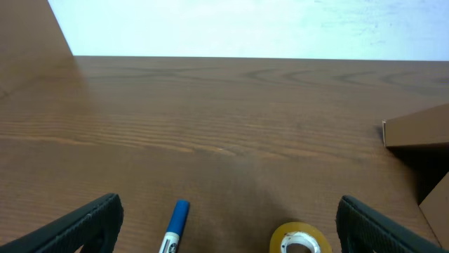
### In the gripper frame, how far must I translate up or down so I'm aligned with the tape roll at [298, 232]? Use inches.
down 4.5 inches

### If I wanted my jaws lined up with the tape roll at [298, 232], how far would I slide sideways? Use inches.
right 2.8 inches

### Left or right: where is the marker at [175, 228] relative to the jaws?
left

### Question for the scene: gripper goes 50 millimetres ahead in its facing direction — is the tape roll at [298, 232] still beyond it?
yes

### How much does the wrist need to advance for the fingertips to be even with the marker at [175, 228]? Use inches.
3.6 inches

